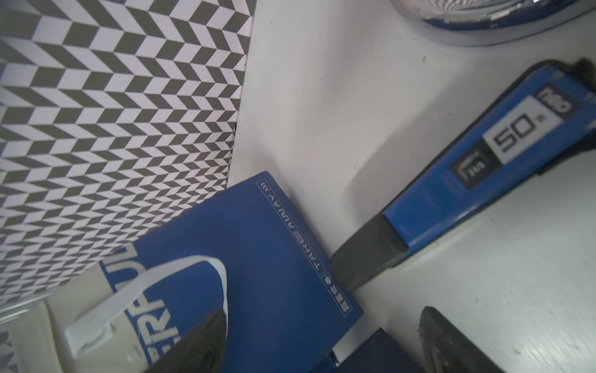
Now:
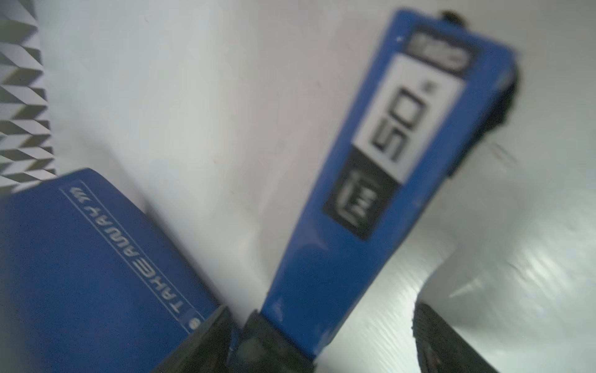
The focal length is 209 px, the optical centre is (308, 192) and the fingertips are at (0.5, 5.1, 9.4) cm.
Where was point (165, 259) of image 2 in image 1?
[306, 234]
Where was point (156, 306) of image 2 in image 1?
[306, 263]
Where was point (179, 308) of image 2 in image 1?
[318, 267]
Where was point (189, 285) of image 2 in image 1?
[322, 254]
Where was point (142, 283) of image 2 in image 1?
[299, 247]
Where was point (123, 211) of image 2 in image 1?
[283, 199]
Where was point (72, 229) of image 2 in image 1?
[260, 206]
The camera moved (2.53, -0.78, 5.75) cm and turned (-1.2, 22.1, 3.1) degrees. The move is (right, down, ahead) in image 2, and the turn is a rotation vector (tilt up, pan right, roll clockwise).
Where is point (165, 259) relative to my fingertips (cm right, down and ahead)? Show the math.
Same point in image 1: (306, 234)
Lens distortion: small
Without the rotation = (306, 234) rotated by (1.2, -22.1, -3.1) degrees = (223, 235)
Shift in x = 223 − 165 = 58 px
Pixels from centre = 223 − 308 = -85 px
Depth = (focal length × move right − pixels from centre × move ahead) / shift = (209 × 2.53 − (-85) × 5.75) / 58 = (528.77 − (-488.75)) / 58 = 1017.52 / 58 = 17.5 cm
Right of the camera ≈ -12.0 cm
Down from the camera ≈ 5.3 cm
Offset = (right, down, depth) − fingertips = (-12.0, 5.3, 17.5) − (0.5, 5.1, 9.4) = (-12.5, 0.2, 8.1) cm
Between the fingers? no
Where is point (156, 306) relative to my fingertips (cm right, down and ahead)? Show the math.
Same point in image 1: (306, 263)
Lens distortion: small
Without the rotation = (306, 263) rotated by (1.2, -22.1, -3.1) degrees = (225, 266)
Shift in x = 225 − 156 = 69 px
Pixels from centre = 225 − 308 = -83 px
Depth = (focal length × move right − pixels from centre × move ahead) / shift = (209 × 2.53 − (-83) × 5.75) / 69 = (528.77 − (-477.25)) / 69 = 1006.02 / 69 = 14.6 cm
Right of the camera ≈ -10.7 cm
Down from the camera ≈ 7.4 cm
Offset = (right, down, depth) − fingertips = (-10.7, 7.4, 14.6) − (0.5, 5.1, 9.4) = (-11.2, 2.3, 5.2) cm
Between the fingers? no
